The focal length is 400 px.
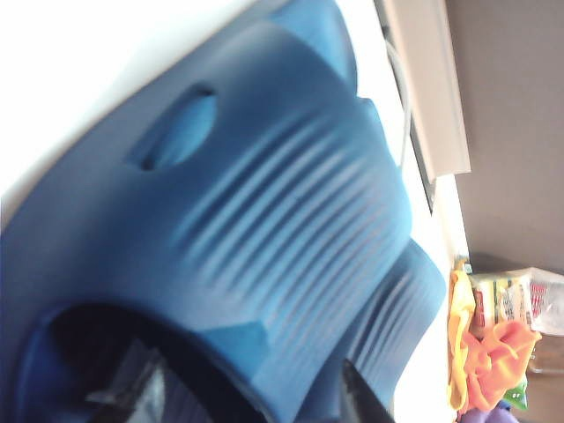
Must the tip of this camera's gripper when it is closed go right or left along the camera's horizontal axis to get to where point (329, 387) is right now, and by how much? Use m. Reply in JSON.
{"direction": "right", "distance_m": 0.027}

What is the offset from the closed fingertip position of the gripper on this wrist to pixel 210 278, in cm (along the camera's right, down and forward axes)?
(-1.1, -2.1, 0.9)

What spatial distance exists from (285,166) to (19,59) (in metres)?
0.081

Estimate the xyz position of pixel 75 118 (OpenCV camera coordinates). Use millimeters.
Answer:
(-68, -30, 128)

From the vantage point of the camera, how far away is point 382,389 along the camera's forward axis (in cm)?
20.6

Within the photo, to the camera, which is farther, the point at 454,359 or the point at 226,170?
the point at 454,359

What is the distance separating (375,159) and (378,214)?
2.0 centimetres

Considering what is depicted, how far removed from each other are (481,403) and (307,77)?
31.52 inches

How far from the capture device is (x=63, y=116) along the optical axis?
0.410ft

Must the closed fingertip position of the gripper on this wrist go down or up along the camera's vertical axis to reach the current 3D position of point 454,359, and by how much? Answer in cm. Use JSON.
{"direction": "down", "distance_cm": 21.4}

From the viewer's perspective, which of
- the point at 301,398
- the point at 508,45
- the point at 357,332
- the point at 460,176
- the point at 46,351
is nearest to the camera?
the point at 46,351

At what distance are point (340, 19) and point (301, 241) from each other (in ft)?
0.581

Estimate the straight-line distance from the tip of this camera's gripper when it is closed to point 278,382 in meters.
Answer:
0.030

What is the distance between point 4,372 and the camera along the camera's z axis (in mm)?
88

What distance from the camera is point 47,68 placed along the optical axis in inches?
4.76

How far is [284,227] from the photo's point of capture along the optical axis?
120 millimetres

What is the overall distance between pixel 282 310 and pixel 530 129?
0.596 m

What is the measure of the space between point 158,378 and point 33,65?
0.315 ft

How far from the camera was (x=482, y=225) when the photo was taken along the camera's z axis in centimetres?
76.3

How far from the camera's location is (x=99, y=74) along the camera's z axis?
13.6 cm

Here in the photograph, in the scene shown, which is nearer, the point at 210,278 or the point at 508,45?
the point at 210,278

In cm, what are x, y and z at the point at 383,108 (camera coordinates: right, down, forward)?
(10.3, -11.4, 43.8)

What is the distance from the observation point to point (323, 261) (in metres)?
0.131

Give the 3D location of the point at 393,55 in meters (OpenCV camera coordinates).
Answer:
(0.119, -0.179, 0.459)

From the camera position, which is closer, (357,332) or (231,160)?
(231,160)

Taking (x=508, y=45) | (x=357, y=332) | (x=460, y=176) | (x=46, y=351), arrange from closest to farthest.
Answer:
1. (x=46, y=351)
2. (x=357, y=332)
3. (x=508, y=45)
4. (x=460, y=176)

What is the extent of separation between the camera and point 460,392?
0.693 m
